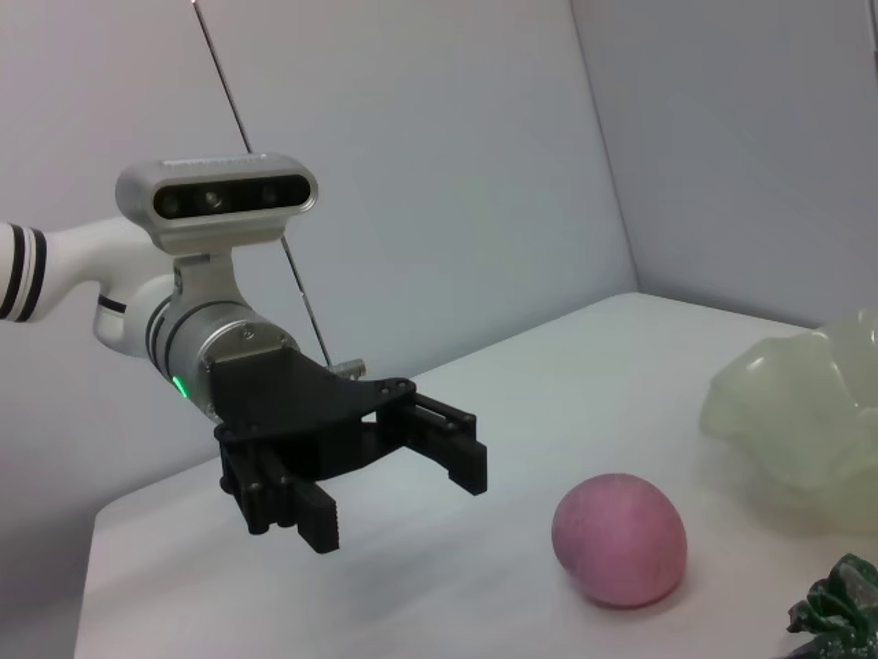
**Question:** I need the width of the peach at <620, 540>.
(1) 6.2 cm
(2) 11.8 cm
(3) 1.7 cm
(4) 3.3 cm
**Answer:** 1

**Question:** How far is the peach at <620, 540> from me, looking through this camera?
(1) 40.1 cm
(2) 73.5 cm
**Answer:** 1

